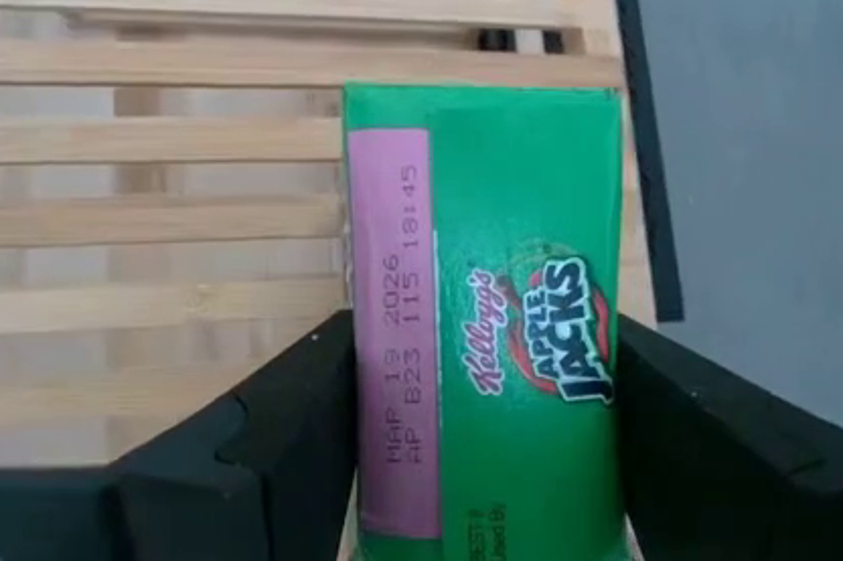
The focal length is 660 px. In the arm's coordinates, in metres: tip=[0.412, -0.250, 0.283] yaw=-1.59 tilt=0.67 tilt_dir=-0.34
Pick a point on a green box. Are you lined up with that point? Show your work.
Green box: pixel (481, 327)
Where the gripper would land if lowered vertically: (481, 341)
Gap right in the picture ≈ -0.006 m
Gap up in the picture ≈ 0.000 m
Picture right, in the arm's axes = (cos(yaw), sin(yaw)) = (cos(-1.59), sin(-1.59)) = (-0.019, -1.000)
Picture up, in the arm's axes = (-sin(yaw), cos(yaw)) = (1.000, -0.019)
Move = gap right × picture right + gap up × picture up = -0.006 × (-0.019, -1.000) + 0.000 × (1.000, -0.019) = (0.000, 0.006) m
Target = tip + move = (0.412, -0.250) + (0.000, 0.006) = (0.412, -0.244) m
Length of the move = √(0.000² + 0.006²) = 0.006 m
Lined up (within 0.02 m)? 0.006 < 0.02, so yes
